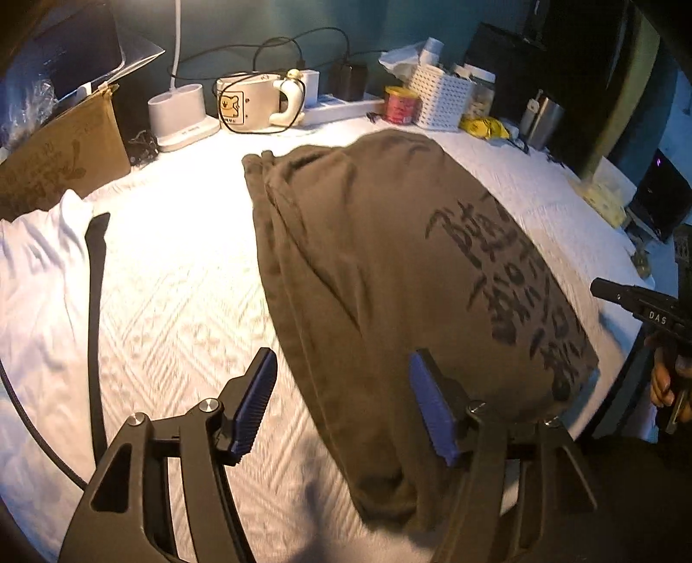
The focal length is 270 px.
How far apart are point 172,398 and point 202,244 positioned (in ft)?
0.404

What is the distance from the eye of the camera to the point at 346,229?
20.0 cm

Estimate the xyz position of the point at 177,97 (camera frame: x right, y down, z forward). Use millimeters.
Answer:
(-238, -269, 251)

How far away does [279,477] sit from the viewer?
0.116 meters

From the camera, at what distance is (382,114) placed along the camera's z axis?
39.8 centimetres

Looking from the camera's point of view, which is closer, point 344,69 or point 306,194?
point 306,194

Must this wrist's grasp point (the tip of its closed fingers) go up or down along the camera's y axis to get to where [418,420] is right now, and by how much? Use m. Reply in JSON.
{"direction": "down", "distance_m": 0.036}

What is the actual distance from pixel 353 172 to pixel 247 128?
0.204 m

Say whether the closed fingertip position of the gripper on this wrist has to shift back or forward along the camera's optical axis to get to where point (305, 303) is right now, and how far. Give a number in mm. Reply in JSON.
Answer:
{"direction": "forward", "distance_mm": 41}

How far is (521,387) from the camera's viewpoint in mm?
139

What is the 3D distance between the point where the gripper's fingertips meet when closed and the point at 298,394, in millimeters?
42

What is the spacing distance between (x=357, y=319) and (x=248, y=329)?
0.231 feet

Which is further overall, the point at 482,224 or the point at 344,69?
the point at 344,69

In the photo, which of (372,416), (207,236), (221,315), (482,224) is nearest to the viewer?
(372,416)

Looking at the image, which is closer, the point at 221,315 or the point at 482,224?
the point at 221,315

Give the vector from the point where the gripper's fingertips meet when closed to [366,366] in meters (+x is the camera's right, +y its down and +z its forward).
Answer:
(0.014, 0.013, 0.021)

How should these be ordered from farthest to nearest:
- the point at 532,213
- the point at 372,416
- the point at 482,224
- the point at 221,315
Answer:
the point at 532,213 → the point at 482,224 → the point at 221,315 → the point at 372,416

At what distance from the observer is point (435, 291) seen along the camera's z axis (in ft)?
0.572

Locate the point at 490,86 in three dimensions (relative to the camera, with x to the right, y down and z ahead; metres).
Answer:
(0.282, -0.382, 0.341)

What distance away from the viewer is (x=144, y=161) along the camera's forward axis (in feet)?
0.836

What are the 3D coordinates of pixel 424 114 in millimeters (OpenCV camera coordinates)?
(140, -299, 377)

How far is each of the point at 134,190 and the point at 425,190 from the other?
325 mm

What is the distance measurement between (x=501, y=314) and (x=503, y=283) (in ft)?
0.109

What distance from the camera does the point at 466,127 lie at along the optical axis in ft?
1.385

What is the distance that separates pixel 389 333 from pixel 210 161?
0.280 m

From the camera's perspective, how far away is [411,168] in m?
0.266

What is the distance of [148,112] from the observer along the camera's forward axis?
24.8cm
